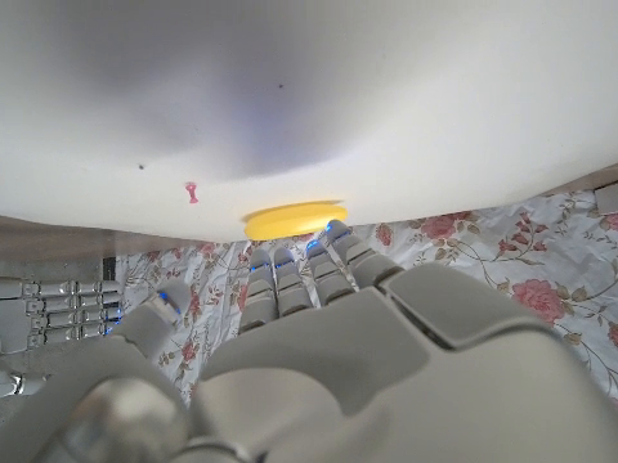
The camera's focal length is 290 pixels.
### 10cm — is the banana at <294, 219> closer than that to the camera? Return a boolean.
False

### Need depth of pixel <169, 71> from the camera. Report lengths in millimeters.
109mm.

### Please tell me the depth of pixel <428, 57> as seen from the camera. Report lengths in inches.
5.0in.

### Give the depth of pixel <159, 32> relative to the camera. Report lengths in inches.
3.6in.

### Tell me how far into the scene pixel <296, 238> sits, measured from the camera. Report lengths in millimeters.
715mm.

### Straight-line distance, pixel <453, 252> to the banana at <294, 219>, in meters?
0.389m.

